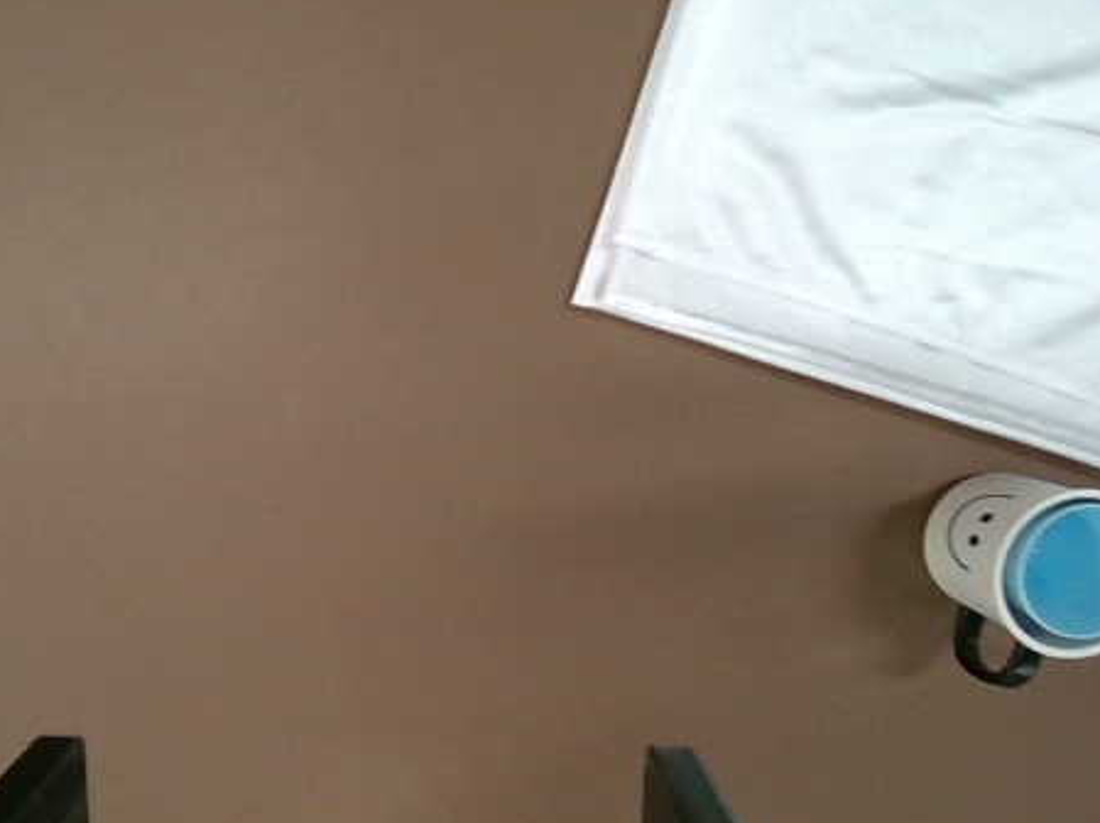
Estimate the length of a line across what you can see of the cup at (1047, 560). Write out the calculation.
True size ≈ 10.3 cm
Edge pixels: (1020, 477), (1078, 656)
Size in pixels = sqrt((1078 - 1020)^2 + (656 - 477)^2) = 188 px
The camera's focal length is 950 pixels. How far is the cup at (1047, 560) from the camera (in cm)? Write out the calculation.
Depth = focal length * true size / size in pixels = 950 * 10.3 / 188 = 52.0 cm
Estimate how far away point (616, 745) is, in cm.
61.0
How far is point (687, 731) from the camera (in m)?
0.610
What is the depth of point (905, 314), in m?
0.578
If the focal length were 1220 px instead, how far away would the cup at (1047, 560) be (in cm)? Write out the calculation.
Depth = focal length * true size / size in pixels = 1220 * 10.3 / 188 = 66.8 cm
